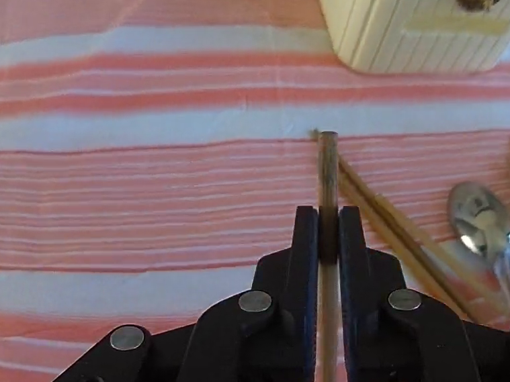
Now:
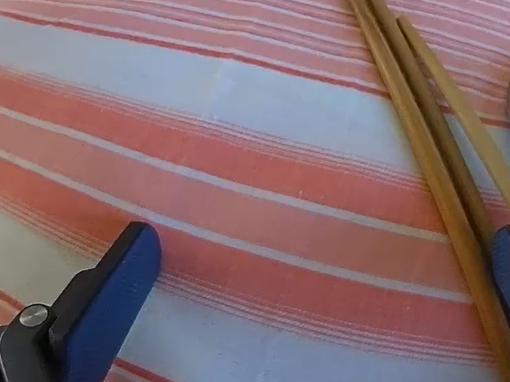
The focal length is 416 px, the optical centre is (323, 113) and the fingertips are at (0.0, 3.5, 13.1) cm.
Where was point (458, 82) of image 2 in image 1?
[419, 224]
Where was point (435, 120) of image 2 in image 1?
[417, 252]
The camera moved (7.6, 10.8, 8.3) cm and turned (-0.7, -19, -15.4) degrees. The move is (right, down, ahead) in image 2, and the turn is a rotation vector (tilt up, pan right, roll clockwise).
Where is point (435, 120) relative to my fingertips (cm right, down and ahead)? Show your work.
Match in image 1: (417, 252)
Lens distortion: too large to triangulate
Depth ~ 13.8 cm
Right of the camera = (x - centre x) * depth / focal length = (435 - 323) * 13.8 / 416 = 3.7 cm
Down from the camera = (y - centre y) * depth / focal length = (120 - 113) * 13.8 / 416 = 0.2 cm
Offset = (right, down, depth) - fingertips = (3.7, 0.2, 13.8) - (0.0, 3.5, 13.1) = (3.7, -3.3, 0.7) cm
Between the fingers? no
